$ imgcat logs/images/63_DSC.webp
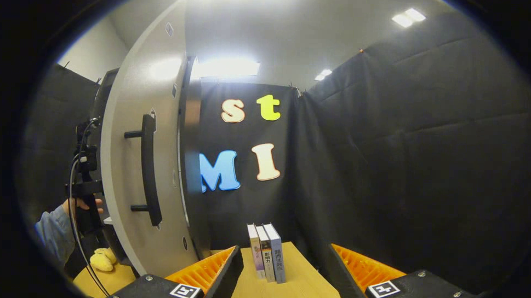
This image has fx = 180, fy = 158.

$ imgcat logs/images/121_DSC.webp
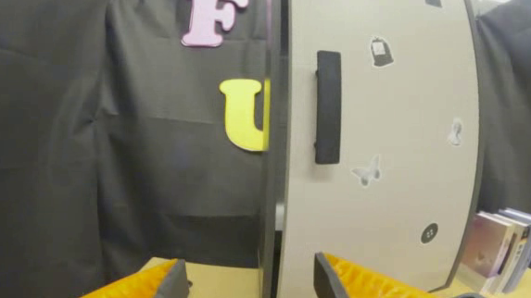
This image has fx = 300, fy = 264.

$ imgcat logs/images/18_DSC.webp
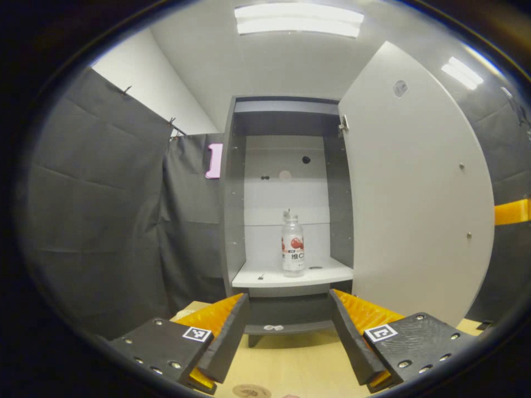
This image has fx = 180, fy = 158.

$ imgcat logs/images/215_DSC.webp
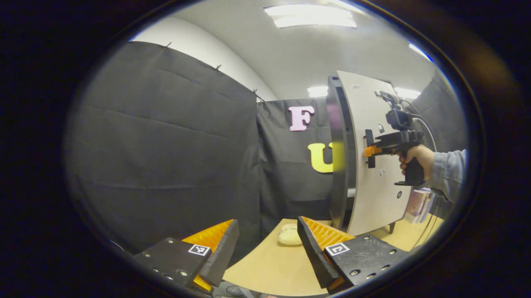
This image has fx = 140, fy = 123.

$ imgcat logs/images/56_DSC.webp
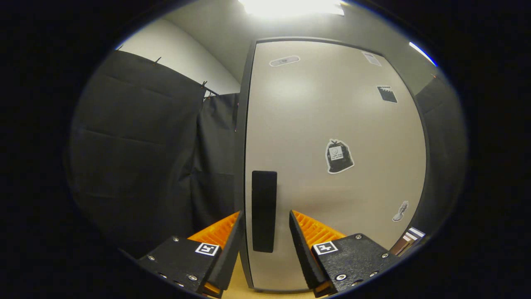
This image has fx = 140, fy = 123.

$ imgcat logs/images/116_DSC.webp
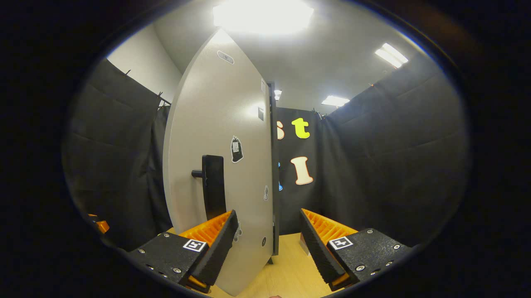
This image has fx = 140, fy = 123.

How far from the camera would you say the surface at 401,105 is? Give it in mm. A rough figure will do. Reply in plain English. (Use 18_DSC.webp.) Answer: Estimated at 206 mm.
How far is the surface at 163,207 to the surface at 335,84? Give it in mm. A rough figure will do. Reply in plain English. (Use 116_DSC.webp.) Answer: I'd say 3558 mm.
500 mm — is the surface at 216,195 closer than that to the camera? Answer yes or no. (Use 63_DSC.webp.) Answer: No
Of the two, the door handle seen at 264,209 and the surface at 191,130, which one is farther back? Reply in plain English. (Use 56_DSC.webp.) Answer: I think the surface at 191,130.
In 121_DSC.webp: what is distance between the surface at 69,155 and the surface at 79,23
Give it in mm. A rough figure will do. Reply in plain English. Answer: Around 182 mm, point to point.
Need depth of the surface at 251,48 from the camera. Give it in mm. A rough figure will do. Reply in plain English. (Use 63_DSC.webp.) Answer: 2320 mm, roughly.
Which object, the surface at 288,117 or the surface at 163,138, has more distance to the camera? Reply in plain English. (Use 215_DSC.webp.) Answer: Looks like the surface at 288,117.
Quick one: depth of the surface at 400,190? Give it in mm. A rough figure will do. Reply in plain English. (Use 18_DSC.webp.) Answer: 255 mm or so.
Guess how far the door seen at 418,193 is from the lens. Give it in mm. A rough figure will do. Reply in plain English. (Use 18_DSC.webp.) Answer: I'd estimate 207 mm.
